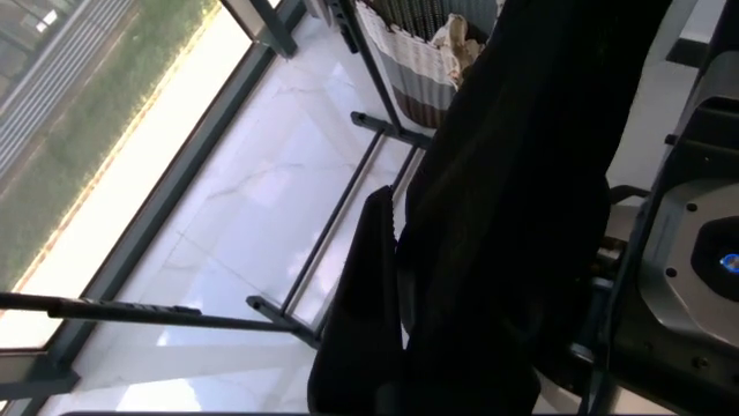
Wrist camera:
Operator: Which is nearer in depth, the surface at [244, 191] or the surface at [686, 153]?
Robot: Measured from the camera, the closer of the surface at [244, 191] and the surface at [686, 153] is the surface at [686, 153].
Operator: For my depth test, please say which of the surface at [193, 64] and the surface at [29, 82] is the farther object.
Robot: Of the two, the surface at [193, 64] and the surface at [29, 82], the farther is the surface at [193, 64].
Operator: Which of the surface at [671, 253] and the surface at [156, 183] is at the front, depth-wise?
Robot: Comparing the surface at [671, 253] and the surface at [156, 183], the smaller distance from the camera belongs to the surface at [671, 253].
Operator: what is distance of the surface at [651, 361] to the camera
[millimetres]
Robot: The picture puts the surface at [651, 361] at a depth of 306 mm.
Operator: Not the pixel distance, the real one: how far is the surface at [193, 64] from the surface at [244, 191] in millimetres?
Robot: The segment joining the surface at [193, 64] and the surface at [244, 191] has a length of 512 mm.
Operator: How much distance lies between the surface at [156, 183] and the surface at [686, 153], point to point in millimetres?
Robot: In the real scene, the surface at [156, 183] and the surface at [686, 153] are separated by 1580 mm, point to point.
